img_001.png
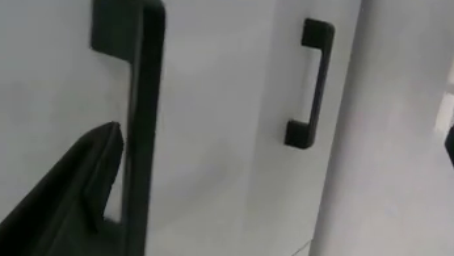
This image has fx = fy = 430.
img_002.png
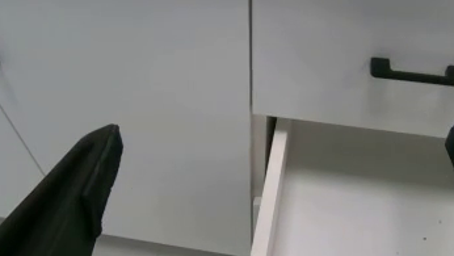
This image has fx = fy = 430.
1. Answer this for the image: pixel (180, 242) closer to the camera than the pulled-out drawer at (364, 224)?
no
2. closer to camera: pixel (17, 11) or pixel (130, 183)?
pixel (17, 11)
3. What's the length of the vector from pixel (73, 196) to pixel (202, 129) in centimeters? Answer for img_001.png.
15.7
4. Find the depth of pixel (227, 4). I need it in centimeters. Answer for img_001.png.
24.4
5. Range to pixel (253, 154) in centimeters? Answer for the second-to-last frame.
30.8
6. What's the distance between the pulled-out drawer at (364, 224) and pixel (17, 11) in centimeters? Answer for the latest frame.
55.6
